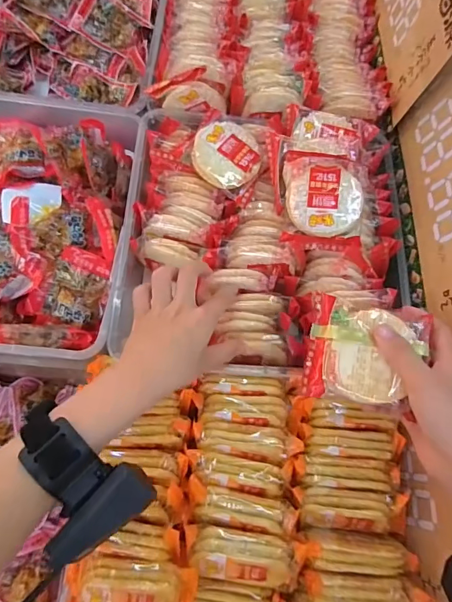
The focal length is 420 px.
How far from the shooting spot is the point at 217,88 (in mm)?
484

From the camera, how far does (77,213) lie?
47.1cm

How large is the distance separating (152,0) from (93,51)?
0.360ft

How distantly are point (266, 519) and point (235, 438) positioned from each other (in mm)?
70

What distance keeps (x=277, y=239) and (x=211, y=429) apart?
0.203 metres

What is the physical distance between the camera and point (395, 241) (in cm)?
45.6

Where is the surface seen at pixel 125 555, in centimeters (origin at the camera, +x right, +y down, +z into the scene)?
(-8.2, 20.6, 36.2)

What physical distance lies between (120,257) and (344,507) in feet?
1.022

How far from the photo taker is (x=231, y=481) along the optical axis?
0.382 metres

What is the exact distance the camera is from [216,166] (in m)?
0.436

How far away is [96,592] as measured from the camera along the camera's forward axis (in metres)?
0.356

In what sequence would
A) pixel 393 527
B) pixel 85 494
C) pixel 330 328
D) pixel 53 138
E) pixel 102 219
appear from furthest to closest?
1. pixel 53 138
2. pixel 102 219
3. pixel 393 527
4. pixel 330 328
5. pixel 85 494

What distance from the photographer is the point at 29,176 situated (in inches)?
18.65

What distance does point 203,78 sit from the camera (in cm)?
46.9

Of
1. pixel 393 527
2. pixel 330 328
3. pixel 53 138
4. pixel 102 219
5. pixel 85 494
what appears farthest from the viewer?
pixel 53 138

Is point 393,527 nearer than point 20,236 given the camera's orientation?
Yes

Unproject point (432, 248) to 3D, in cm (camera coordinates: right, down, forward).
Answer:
(21.3, -5.5, 43.2)

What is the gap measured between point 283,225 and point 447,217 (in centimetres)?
16.5

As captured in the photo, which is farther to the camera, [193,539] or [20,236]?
[20,236]

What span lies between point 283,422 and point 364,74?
1.411ft

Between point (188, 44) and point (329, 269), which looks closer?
point (329, 269)

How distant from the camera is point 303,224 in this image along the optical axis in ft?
1.415

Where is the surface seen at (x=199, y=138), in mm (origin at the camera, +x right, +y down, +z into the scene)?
(-29, -175, 440)
